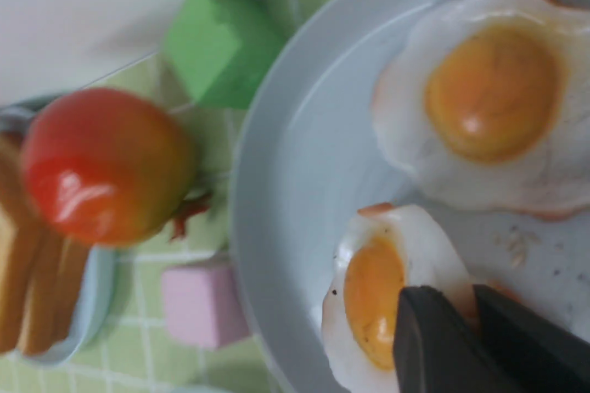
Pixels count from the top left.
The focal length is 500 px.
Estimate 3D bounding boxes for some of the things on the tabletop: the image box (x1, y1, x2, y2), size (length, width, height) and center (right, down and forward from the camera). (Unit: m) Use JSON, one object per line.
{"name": "pink cube", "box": [161, 254, 250, 349], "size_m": [0.039, 0.036, 0.035], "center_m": [-0.038, 0.049, 0.242]}

